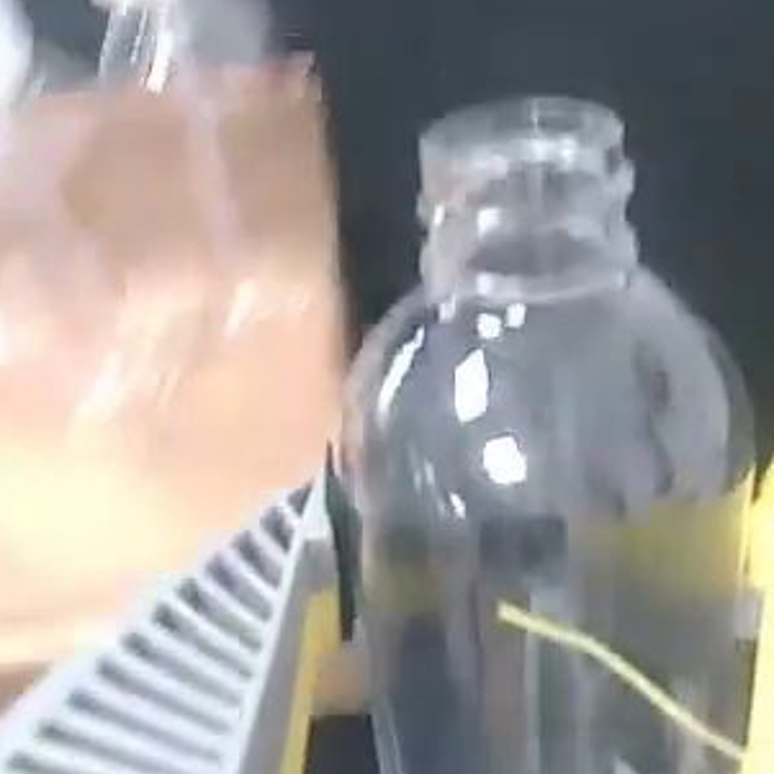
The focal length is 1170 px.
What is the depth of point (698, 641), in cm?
11.4
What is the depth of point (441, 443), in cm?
10.9
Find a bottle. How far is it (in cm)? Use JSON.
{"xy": [546, 459], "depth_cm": 10.6}
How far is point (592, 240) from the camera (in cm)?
10.8
